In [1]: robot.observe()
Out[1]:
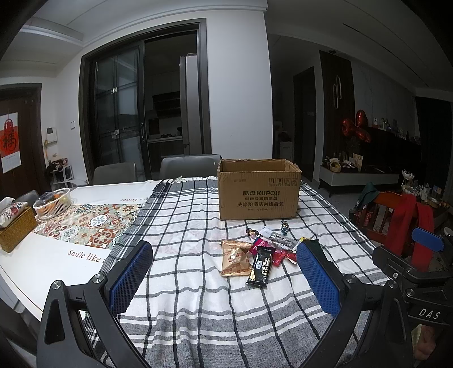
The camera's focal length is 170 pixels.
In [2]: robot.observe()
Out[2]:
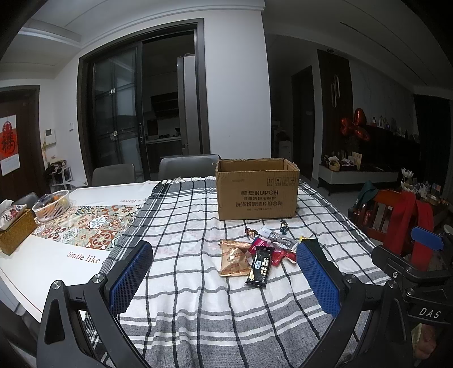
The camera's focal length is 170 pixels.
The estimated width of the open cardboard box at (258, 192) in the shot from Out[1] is 0.23 metres.
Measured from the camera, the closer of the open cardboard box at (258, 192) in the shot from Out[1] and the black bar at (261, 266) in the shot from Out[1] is the black bar.
